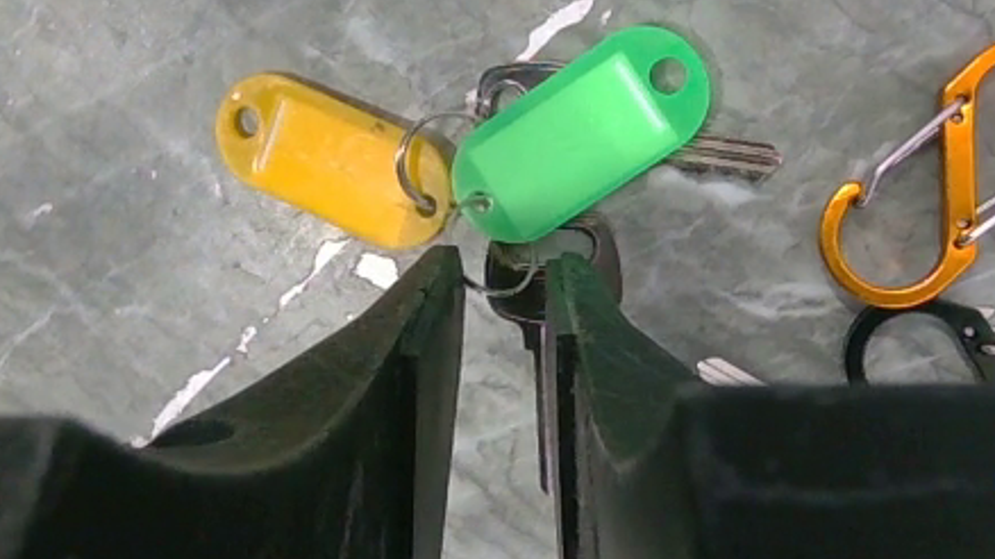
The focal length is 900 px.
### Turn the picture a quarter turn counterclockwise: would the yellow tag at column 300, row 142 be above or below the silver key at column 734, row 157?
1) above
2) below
2) below

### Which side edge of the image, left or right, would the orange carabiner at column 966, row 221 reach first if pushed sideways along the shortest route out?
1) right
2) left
1) right

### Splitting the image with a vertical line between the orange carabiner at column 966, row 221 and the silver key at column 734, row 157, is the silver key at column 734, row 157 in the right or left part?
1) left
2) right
1) left

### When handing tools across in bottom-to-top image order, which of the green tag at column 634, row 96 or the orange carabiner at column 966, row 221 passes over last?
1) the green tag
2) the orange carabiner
1) the green tag

